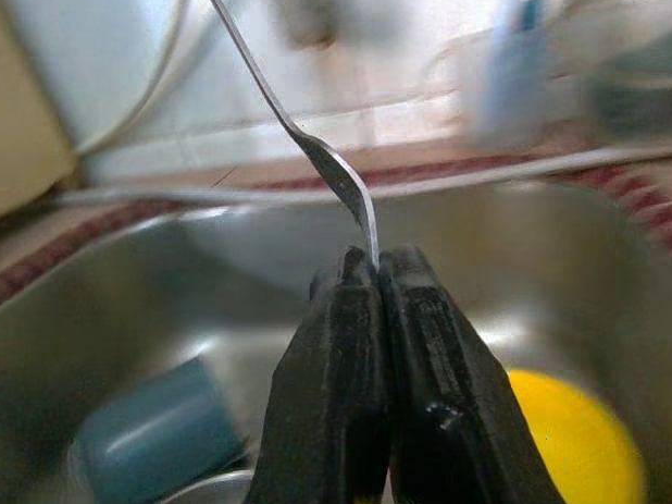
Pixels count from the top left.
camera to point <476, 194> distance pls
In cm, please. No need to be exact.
approximately 30cm

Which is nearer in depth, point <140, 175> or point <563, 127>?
point <563, 127>

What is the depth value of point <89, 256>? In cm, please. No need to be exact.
approximately 35cm

